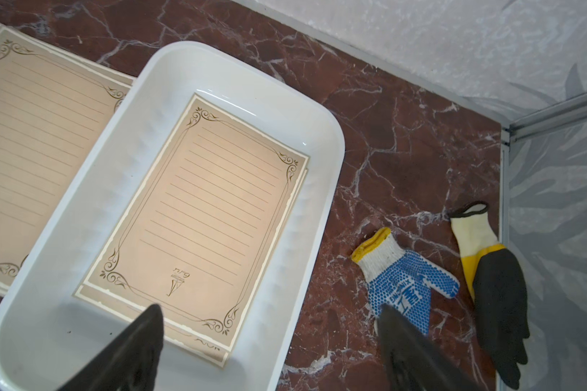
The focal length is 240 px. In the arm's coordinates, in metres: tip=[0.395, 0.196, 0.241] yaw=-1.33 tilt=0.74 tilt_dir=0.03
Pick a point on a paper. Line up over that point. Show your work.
Paper: at (189, 246)
Going straight down, the gripper lands at: (236, 266)
Offset right in the image ≈ -0.059 m
Offset up in the image ≈ 0.023 m
Image right, in the arm's axes = (cos(yaw), sin(yaw)) = (cos(-1.33), sin(-1.33)) = (0.238, -0.971)
Image up, in the arm's axes = (-sin(yaw), cos(yaw)) = (0.971, 0.238)
Move = offset right · image right + offset up · image up = -0.059 · (0.238, -0.971) + 0.023 · (0.971, 0.238) = (0.008, 0.063) m
Target = tip + move = (0.395, 0.196) + (0.008, 0.063) = (0.403, 0.259) m
Length of the move = √(0.008² + 0.063²) = 0.064 m
Lined up already (within 0.02 m)? 0.064 ≥ 0.02, so no
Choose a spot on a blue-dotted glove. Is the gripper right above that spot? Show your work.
Blue-dotted glove: at (400, 274)
Going straight down, the gripper lands at: (236, 266)
Offset right in the image ≈ 0.236 m
Offset up in the image ≈ -0.013 m
Image right, in the arm's axes = (cos(yaw), sin(yaw)) = (cos(-1.33), sin(-1.33)) = (0.238, -0.971)
Image up, in the arm's axes = (-sin(yaw), cos(yaw)) = (0.971, 0.238)
Move = offset right · image right + offset up · image up = 0.236 · (0.238, -0.971) + (-0.013) · (0.971, 0.238) = (0.044, -0.232) m
Target = tip + move = (0.395, 0.196) + (0.044, -0.232) = (0.439, -0.036) m
Length of the move = √(0.044² + (-0.232)²) = 0.236 m
Lined up (within 0.02 m)? 0.236 ≥ 0.02, so no
